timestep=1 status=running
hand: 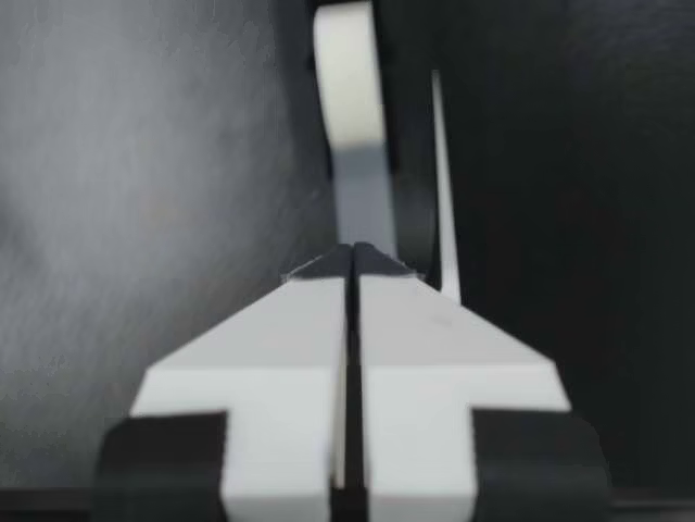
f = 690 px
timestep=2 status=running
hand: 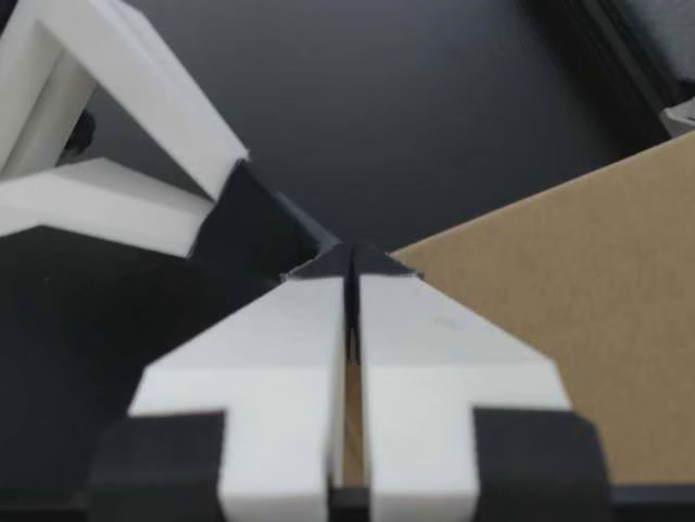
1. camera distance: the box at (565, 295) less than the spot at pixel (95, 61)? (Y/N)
N
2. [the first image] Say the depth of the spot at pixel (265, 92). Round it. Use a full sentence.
Seen from the camera, the spot at pixel (265, 92) lies at a depth of 29 centimeters.
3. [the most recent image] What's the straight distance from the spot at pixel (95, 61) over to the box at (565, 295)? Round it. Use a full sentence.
The direct distance between the spot at pixel (95, 61) and the box at (565, 295) works out to 12 centimeters.
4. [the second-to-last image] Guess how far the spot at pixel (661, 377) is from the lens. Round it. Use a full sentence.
The camera is separated from the spot at pixel (661, 377) by 27 centimeters.
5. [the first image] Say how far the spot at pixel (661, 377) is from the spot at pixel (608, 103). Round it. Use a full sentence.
The segment joining the spot at pixel (661, 377) and the spot at pixel (608, 103) has a length of 11 centimeters.
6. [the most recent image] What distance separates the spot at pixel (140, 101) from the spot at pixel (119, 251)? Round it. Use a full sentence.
Taking depth into account, the spot at pixel (140, 101) and the spot at pixel (119, 251) are 14 centimeters apart.
